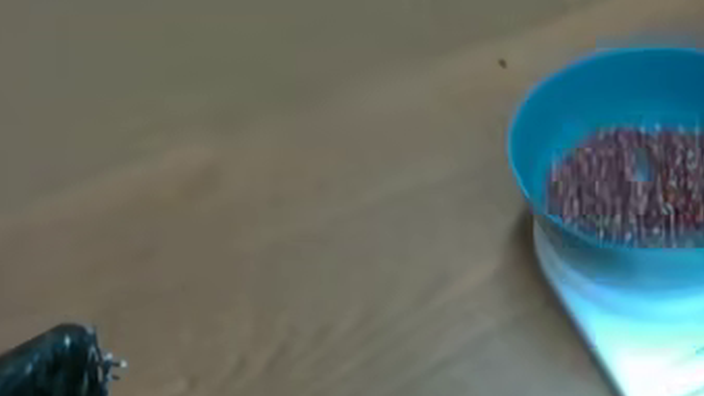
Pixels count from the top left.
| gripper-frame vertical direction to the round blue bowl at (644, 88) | Down |
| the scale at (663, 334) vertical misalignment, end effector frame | Down by 20 cm |
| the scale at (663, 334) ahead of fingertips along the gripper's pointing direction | 22 cm |
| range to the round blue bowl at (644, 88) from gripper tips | 39 cm |
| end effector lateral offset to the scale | Right by 13 cm |
